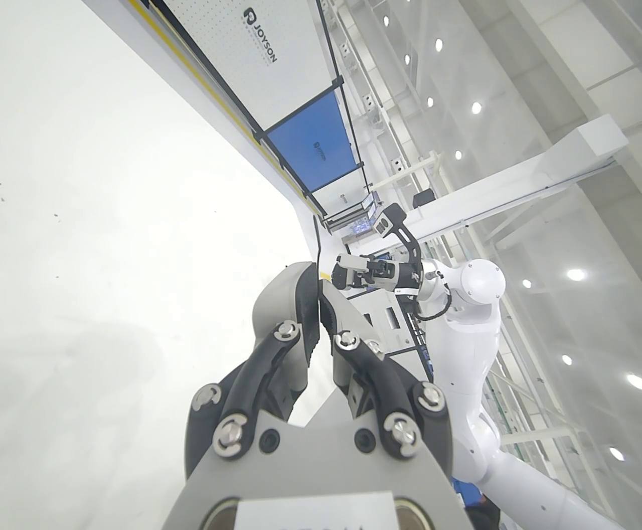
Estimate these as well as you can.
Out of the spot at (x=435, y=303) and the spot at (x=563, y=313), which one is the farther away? the spot at (x=563, y=313)
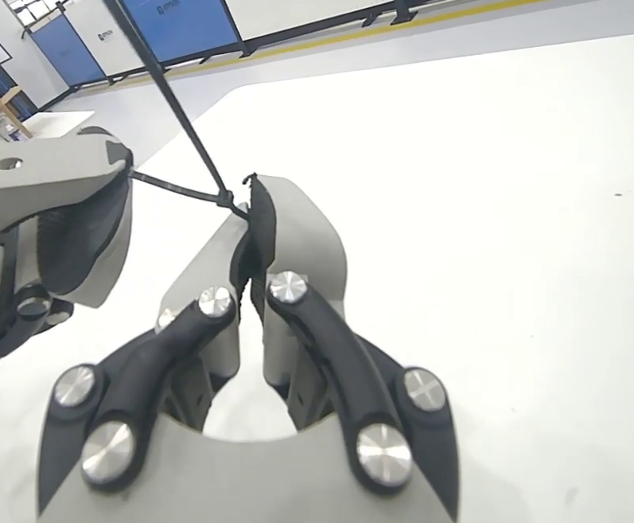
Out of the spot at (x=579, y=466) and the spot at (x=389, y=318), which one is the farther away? the spot at (x=389, y=318)
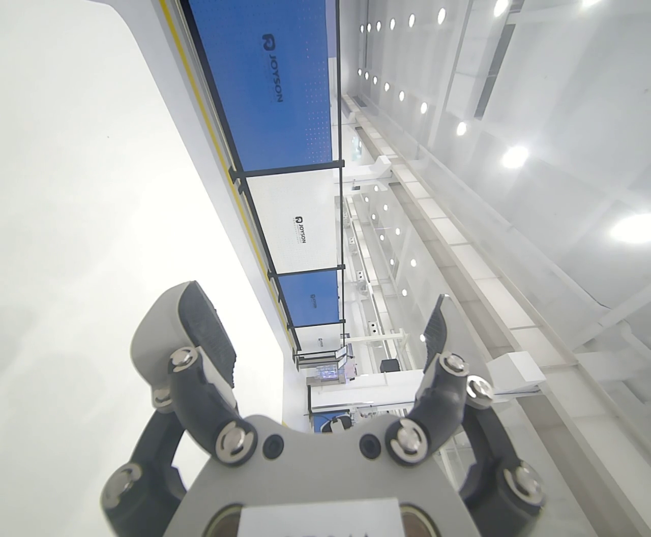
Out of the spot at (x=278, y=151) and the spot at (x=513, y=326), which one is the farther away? the spot at (x=513, y=326)
